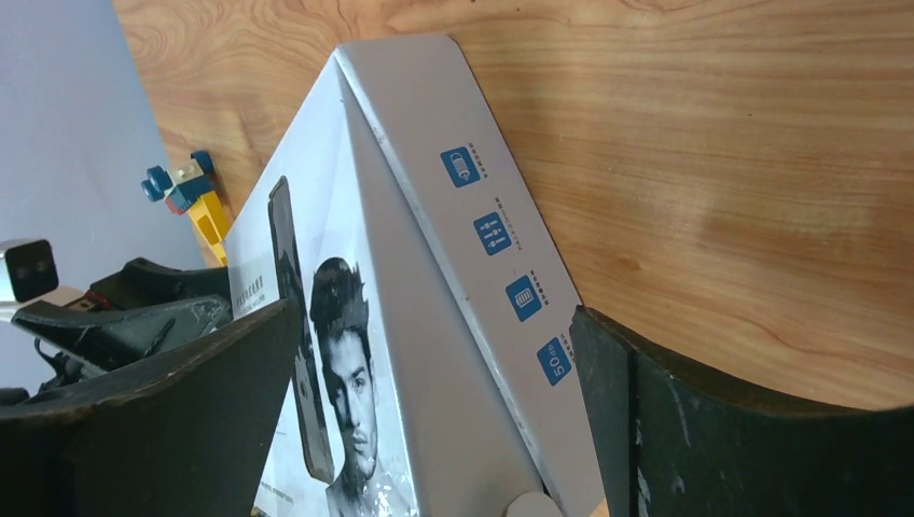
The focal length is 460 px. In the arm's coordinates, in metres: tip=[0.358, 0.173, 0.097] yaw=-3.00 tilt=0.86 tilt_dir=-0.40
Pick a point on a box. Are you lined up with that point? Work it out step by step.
Box: at (388, 231)
Going straight down, the gripper lands at: (573, 234)
Gap right in the picture ≈ -0.032 m
Gap up in the picture ≈ 0.017 m
Picture right, in the arm's axes = (cos(yaw), sin(yaw)) = (cos(-3.00), sin(-3.00)) = (-0.990, -0.141)
Picture up, in the arm's axes = (-sin(yaw), cos(yaw)) = (0.141, -0.990)
Move = gap right × picture right + gap up × picture up = -0.032 × (-0.990, -0.141) + 0.017 × (0.141, -0.990) = (0.034, -0.012) m
New position = tip + move = (0.358, 0.173) + (0.034, -0.012) = (0.392, 0.161) m
Distance to move = √(0.034² + (-0.012)²) = 0.036 m
Lined up (within 0.02 m)? 0.036 ≥ 0.02, so no
